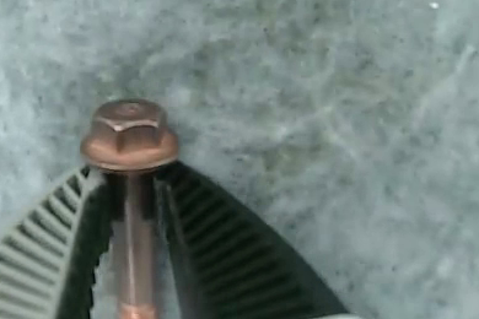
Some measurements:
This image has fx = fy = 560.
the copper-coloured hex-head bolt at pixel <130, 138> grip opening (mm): 19
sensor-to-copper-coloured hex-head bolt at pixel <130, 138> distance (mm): 115
